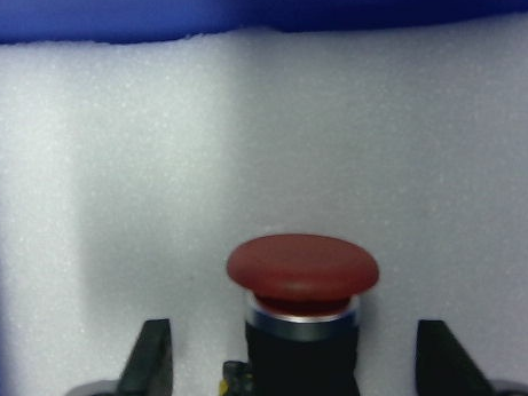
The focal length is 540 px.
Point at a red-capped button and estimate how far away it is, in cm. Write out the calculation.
Pixel: (298, 274)
Edge pixels: (227, 270), (376, 278)
Apparent span = sqrt((376 - 227)**2 + (278 - 270)**2) = 149 px
True span ~ 4.5 cm
Distance from the camera = focal length * true span / apparent span = 540 * 4.5 / 149 = 16.3 cm
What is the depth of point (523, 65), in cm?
17.9
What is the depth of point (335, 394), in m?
0.154
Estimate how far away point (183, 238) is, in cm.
18.9
